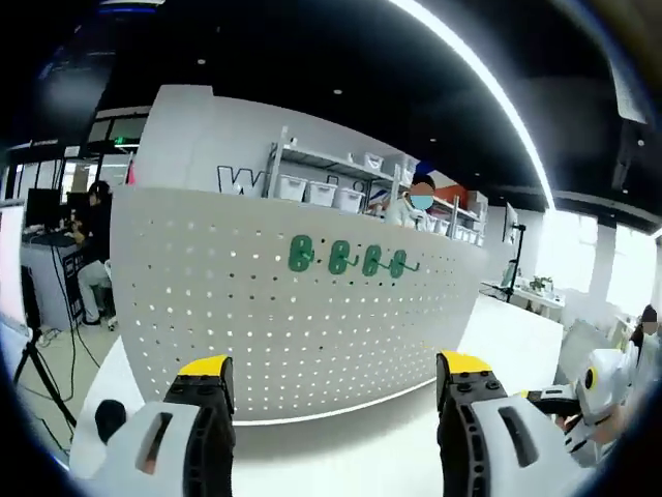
(1) Estimate how far from the lens pixel (274, 435) is. Use meters. Digits only.
Solution: 0.272
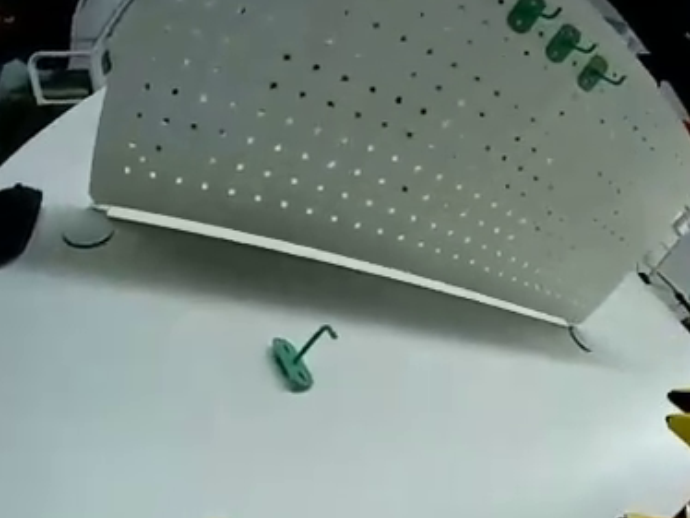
(2) Estimate how far from the lens pixel (676, 343) is. Use meters. Digits only.
Solution: 0.975
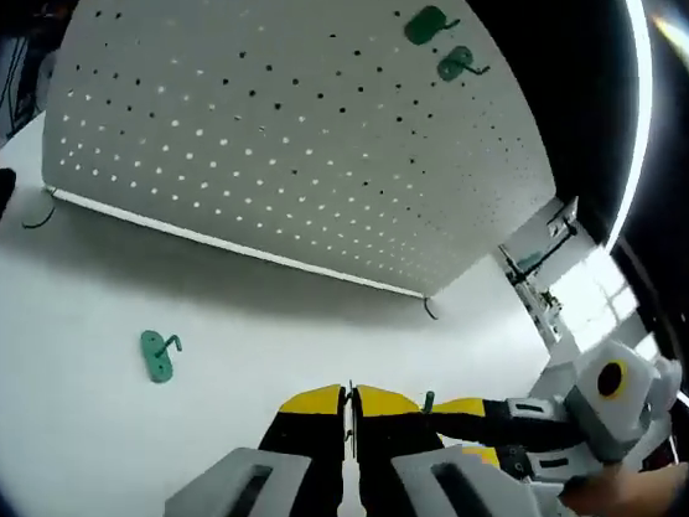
(3) Estimate how far from the lens pixel (179, 404) is. Use meters. Digits only.
Solution: 0.158
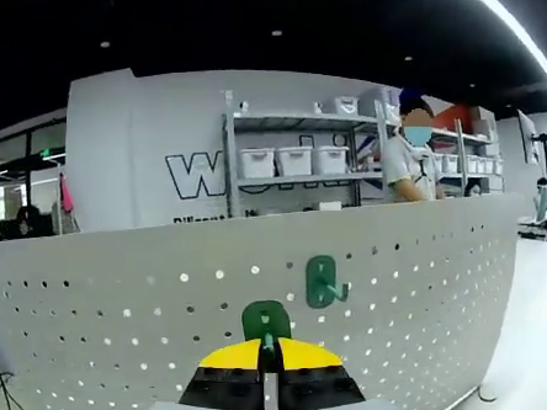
(4) Estimate how far from the lens pixel (361, 190) is. Use meters. Digits only.
Solution: 3.087
